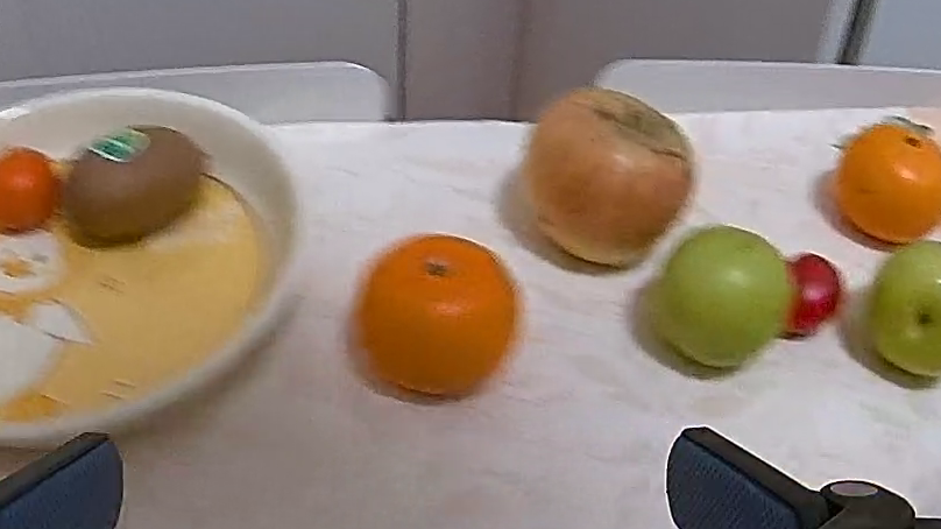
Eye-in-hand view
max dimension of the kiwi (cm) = 6
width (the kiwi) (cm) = 4
